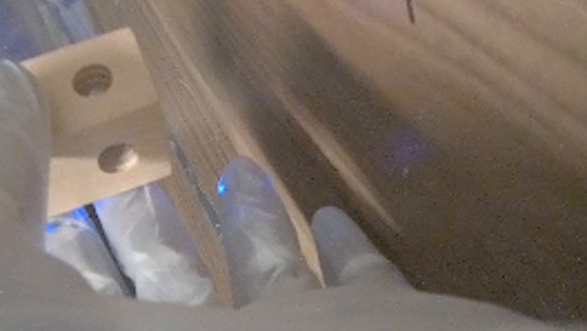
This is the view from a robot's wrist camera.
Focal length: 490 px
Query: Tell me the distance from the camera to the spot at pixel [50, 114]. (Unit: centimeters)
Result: 11.9 centimeters
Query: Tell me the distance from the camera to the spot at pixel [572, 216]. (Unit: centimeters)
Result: 12.1 centimeters
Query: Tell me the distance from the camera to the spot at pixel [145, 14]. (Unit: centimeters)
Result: 42.1 centimeters
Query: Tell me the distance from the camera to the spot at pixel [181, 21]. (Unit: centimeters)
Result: 33.8 centimeters
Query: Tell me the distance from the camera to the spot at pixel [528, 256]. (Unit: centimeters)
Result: 13.2 centimeters
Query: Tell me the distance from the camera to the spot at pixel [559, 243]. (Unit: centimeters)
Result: 12.5 centimeters
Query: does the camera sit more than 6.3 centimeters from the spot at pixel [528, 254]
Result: Yes
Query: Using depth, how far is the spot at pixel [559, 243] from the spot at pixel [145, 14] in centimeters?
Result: 37.2 centimeters
